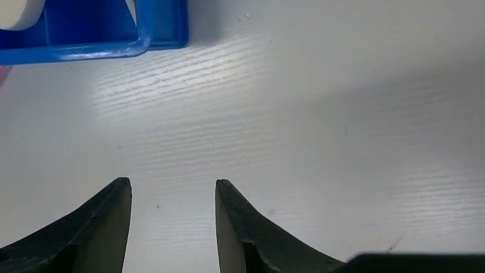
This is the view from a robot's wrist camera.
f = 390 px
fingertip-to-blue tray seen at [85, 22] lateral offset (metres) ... left 0.076
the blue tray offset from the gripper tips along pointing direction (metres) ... 0.187
